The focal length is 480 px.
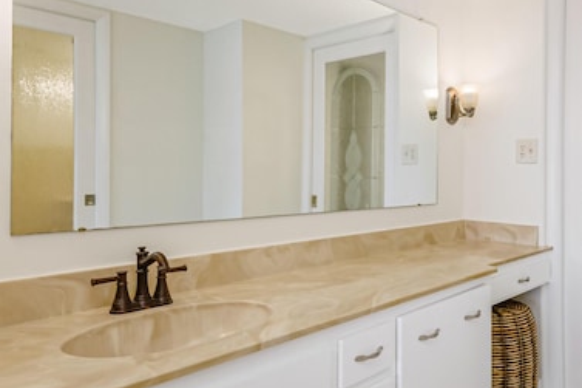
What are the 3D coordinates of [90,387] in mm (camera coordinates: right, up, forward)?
(-355, -349, 955)

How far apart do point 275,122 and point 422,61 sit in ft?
3.33

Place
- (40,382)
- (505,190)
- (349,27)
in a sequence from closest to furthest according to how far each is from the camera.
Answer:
(40,382), (349,27), (505,190)

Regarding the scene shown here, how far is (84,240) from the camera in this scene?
148 centimetres

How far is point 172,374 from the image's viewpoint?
3.32 ft

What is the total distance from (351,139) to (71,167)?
1142 mm

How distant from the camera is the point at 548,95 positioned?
2.38 metres

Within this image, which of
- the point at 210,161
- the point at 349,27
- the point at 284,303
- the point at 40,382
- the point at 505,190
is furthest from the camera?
the point at 505,190

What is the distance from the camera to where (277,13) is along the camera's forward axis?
1.89 metres

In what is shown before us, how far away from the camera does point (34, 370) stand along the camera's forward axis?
41.6 inches

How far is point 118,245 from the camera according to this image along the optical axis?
1.54m

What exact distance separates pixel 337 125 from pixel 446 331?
98cm

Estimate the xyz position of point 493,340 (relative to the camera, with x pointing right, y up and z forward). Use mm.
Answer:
(968, -703, 2174)

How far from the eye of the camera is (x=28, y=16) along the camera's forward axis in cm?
137

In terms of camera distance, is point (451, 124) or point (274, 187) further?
point (451, 124)

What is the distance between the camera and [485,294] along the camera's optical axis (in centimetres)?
184

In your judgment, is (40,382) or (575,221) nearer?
(40,382)

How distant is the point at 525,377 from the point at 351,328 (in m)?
1.37

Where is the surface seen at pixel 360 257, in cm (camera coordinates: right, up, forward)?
(32, -29, 216)

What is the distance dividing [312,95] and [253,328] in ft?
3.59

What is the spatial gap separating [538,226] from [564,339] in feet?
2.08

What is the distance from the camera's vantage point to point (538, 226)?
7.90 ft

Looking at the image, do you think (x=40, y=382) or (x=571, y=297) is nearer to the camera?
(x=40, y=382)
